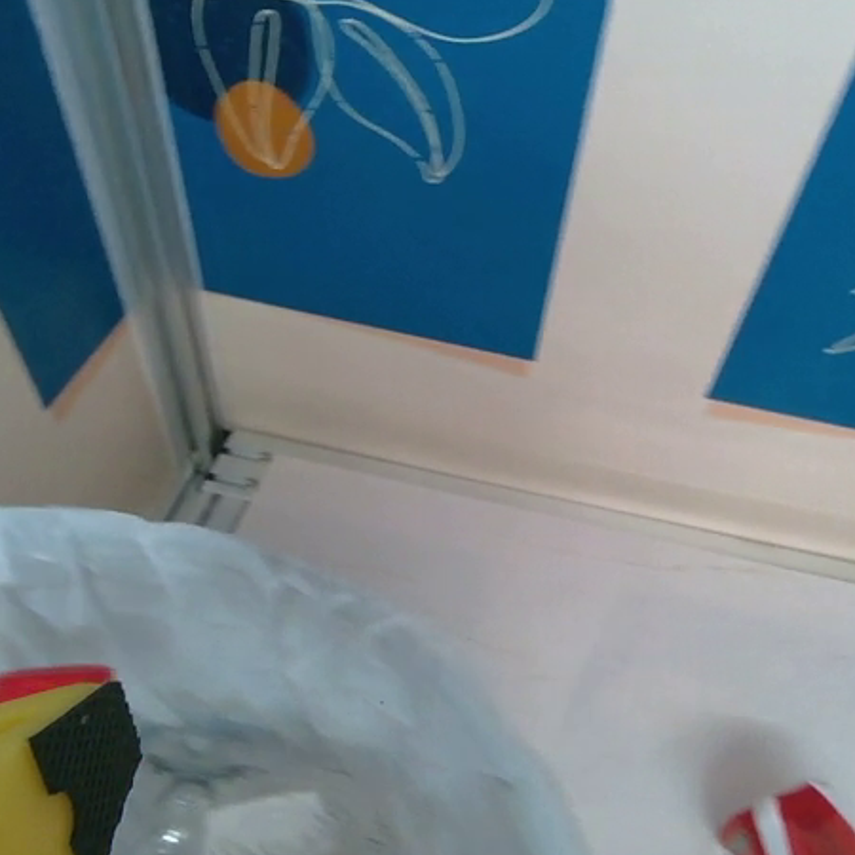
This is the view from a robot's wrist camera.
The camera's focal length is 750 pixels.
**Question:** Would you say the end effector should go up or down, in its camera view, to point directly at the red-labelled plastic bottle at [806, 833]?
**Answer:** Down

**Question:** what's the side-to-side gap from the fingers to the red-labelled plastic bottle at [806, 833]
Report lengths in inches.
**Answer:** Right 6.7 inches

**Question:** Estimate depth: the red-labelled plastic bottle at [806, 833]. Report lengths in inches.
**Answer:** 15.5 inches

